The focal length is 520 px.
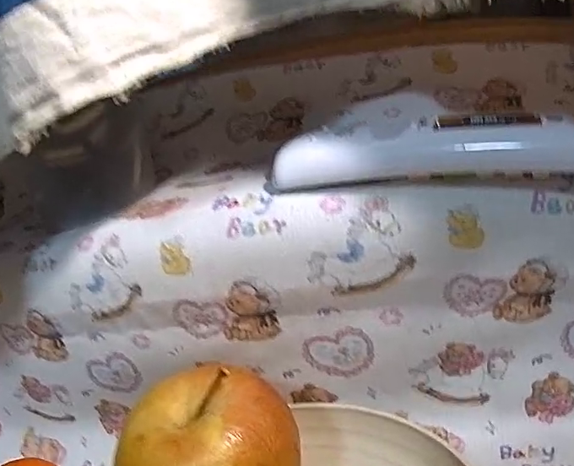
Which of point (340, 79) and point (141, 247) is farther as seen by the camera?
point (340, 79)

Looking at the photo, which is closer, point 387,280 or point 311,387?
point 387,280

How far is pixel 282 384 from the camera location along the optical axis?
271 mm

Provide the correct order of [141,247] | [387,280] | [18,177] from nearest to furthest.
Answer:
[387,280] < [141,247] < [18,177]

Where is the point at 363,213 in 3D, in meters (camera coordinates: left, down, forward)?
(-0.032, -0.009, 0.218)

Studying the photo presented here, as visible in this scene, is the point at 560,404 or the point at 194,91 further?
the point at 194,91

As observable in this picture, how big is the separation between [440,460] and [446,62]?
240 millimetres

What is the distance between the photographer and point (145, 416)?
21.1 cm

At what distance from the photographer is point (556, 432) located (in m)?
0.238

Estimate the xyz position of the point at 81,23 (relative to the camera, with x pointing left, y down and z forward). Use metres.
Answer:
(0.074, -0.079, 0.166)

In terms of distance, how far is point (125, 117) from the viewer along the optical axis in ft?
0.941

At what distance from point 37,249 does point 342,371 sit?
0.187 metres

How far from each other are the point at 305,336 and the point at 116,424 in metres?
0.152

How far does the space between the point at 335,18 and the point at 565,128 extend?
8.18 inches

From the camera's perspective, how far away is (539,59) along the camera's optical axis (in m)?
0.292

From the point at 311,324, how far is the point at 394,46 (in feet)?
0.638

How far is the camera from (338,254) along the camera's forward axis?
8.83 inches

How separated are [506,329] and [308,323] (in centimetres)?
9.7

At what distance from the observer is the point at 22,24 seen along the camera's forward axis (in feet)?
0.525

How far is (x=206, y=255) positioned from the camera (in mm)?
239

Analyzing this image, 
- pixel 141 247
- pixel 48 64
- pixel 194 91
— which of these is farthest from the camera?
pixel 194 91

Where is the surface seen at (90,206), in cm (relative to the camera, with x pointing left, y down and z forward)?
(11.2, -2.0, 28.3)

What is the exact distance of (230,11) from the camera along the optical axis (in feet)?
0.717
